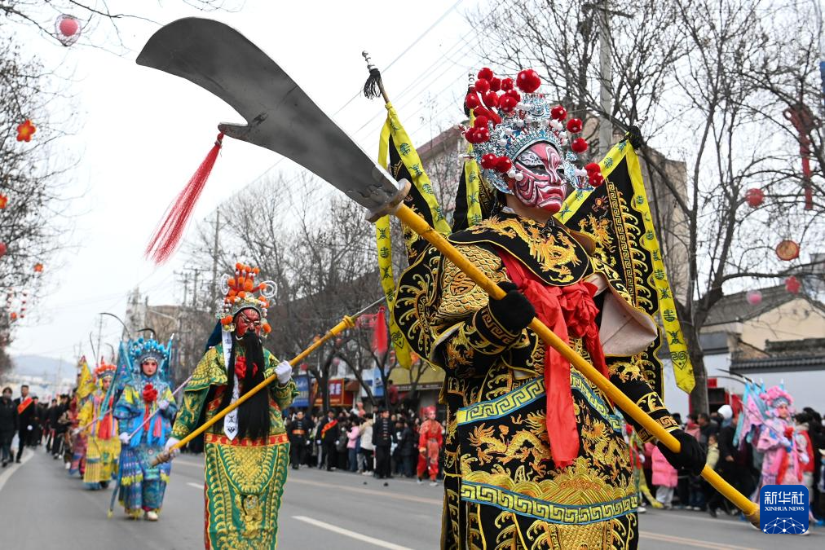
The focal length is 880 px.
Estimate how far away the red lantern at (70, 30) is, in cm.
734.4
